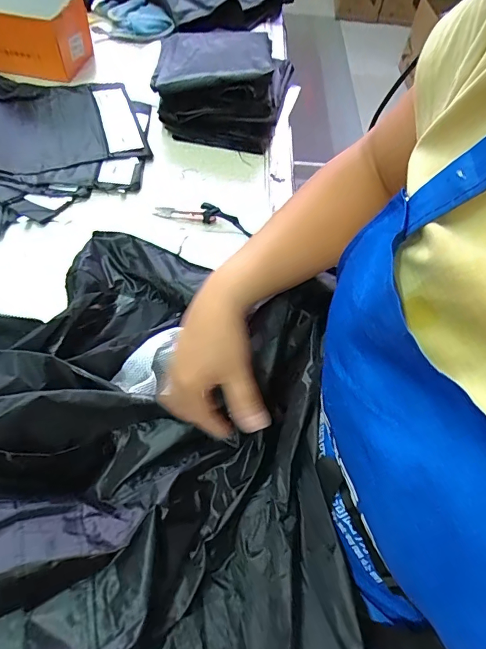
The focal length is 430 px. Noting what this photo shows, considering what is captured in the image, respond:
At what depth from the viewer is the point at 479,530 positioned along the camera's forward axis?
0.176 meters

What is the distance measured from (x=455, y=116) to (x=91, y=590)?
433 millimetres

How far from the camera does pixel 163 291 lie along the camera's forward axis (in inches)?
23.25

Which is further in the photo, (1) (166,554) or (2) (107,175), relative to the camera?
(2) (107,175)

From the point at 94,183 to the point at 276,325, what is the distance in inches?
18.10

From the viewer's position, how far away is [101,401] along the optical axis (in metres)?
0.438

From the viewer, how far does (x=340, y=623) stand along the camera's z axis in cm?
34.1

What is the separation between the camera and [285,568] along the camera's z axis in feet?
1.165

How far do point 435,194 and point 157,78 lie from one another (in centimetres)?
80.9

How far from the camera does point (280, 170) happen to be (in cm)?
81.0

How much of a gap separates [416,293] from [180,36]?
1108mm

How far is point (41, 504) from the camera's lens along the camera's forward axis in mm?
386

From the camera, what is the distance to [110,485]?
44.1 cm

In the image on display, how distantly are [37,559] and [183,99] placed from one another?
78.4 cm

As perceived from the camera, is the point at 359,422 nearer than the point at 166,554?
Yes

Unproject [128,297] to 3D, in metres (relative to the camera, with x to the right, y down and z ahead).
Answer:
(-0.160, -0.038, 0.600)

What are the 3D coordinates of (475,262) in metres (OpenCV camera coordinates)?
(0.103, -0.028, 0.191)

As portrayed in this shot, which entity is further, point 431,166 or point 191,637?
point 191,637

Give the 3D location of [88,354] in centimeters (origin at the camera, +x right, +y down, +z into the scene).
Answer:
(-17.4, 3.4, 48.5)

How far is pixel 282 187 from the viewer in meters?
0.797

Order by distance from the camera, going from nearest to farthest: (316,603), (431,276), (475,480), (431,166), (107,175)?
(475,480) → (431,276) → (431,166) → (316,603) → (107,175)

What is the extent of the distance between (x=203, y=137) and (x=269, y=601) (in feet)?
2.526

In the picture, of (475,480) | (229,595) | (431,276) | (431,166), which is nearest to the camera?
(475,480)
